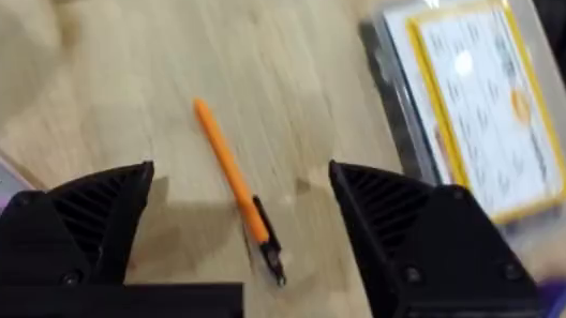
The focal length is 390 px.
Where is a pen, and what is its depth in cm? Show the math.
Pixel: (256, 218)
Edges: (201, 100), (285, 283)
Apparent size = √((285 - 201)² + (283 - 100)²) = 201 px
Physical size ≈ 14.9 cm
Distance from the camera = focal length · physical size / apparent size = 390 · 14.9 / 201 = 28.9 cm
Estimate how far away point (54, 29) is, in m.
0.286
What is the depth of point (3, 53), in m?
0.278
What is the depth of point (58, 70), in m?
0.283
